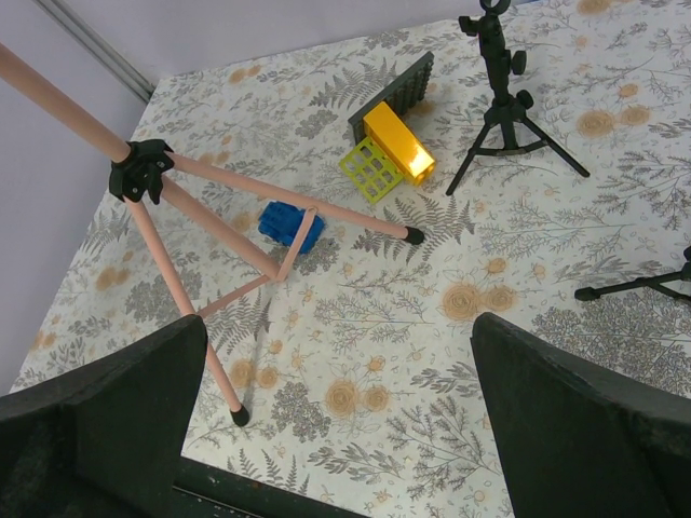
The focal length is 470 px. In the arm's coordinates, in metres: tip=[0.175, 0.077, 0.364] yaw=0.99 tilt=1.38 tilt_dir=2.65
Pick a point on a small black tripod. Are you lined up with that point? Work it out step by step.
Small black tripod: at (506, 112)
Going straight down, the gripper lands at: (504, 444)
Offset right in the picture ~ 0.064 m
Offset up in the picture ~ 0.322 m
Picture right, in the arm's axes = (cos(yaw), sin(yaw)) = (cos(0.99), sin(0.99)) = (0.549, 0.836)
Picture up, in the arm's axes = (-sin(yaw), cos(yaw)) = (-0.836, 0.549)
Move = offset right * picture right + offset up * picture up = 0.064 * (0.549, 0.836) + 0.322 * (-0.836, 0.549) = (-0.234, 0.230) m
Goal = tip + move = (0.175, 0.077) + (-0.234, 0.230) = (-0.059, 0.307) m
Distance to move = sqrt((-0.234)**2 + 0.230**2) = 0.328 m
Lined up (within 0.02 m)? 0.328 >= 0.02, so no
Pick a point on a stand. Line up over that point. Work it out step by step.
Stand: at (144, 159)
Going straight down, the gripper lands at: (504, 444)
Offset right in the picture ~ -0.220 m
Offset up in the picture ~ 0.205 m
Picture right, in the arm's axes = (cos(yaw), sin(yaw)) = (cos(0.99), sin(0.99)) = (0.549, 0.836)
Picture up, in the arm's axes = (-sin(yaw), cos(yaw)) = (-0.836, 0.549)
Move = offset right * picture right + offset up * picture up = -0.220 * (0.549, 0.836) + 0.205 * (-0.836, 0.549) = (-0.292, -0.071) m
Goal = tip + move = (0.175, 0.077) + (-0.292, -0.071) = (-0.117, 0.006) m
Distance to move = sqrt((-0.292)**2 + (-0.071)**2) = 0.301 m
Lined up already (within 0.02 m)? 0.301 >= 0.02, so no
